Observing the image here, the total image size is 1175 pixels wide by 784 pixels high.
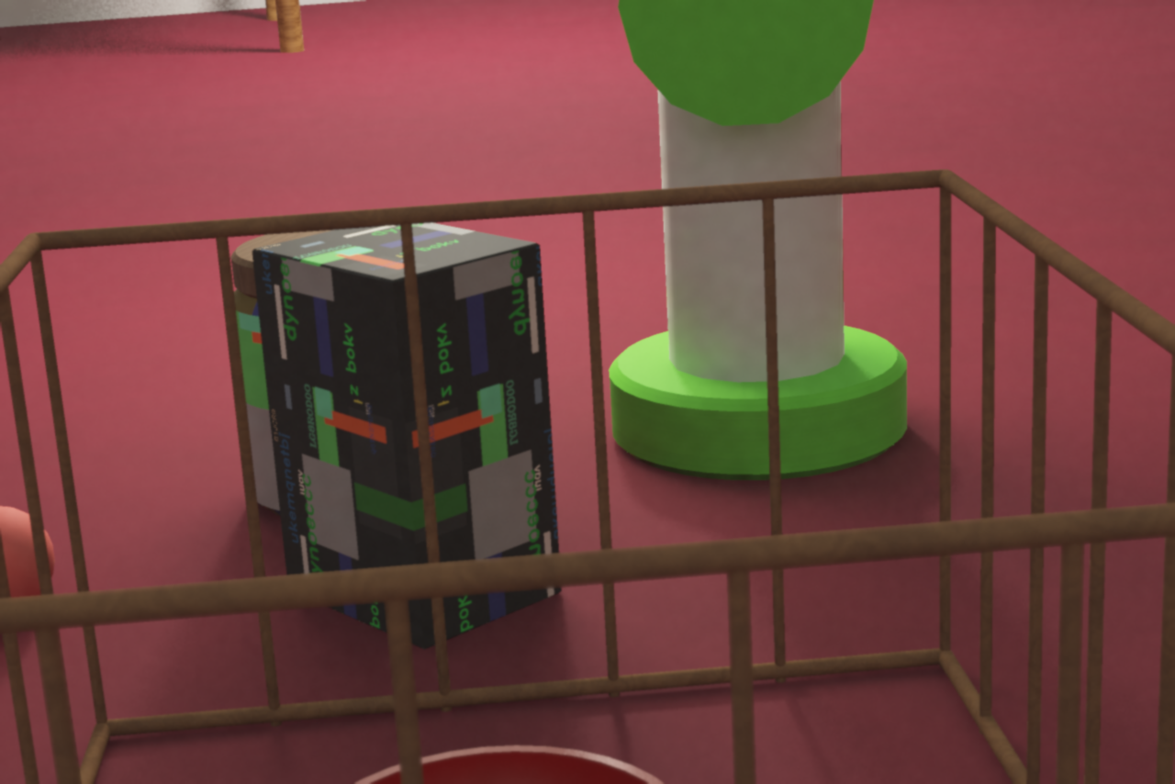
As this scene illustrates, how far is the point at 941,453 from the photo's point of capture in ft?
1.943

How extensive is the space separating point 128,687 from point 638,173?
2.825ft

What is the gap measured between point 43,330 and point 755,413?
0.314 meters

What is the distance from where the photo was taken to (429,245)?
654mm

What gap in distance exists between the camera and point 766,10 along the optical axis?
0.738 metres

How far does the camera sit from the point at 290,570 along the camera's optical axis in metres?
0.698

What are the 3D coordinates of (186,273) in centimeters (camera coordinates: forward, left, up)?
(120.0, 25.0, 7.4)

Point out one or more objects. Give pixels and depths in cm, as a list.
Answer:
- box (370,409): 63.5 cm

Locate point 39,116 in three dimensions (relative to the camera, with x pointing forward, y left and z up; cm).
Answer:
(188.0, 53.4, 26.9)

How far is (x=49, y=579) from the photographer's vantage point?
0.531 metres

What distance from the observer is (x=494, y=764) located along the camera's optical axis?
0.506m

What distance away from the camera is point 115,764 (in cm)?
58.1

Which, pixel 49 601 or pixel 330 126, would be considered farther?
pixel 330 126

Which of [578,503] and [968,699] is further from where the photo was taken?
[578,503]

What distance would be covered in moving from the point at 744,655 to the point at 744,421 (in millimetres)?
478

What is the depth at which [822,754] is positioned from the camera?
1.849 feet

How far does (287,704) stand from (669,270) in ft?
0.960

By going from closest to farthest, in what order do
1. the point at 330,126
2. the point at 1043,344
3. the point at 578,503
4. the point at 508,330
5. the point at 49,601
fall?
1. the point at 49,601
2. the point at 1043,344
3. the point at 508,330
4. the point at 578,503
5. the point at 330,126
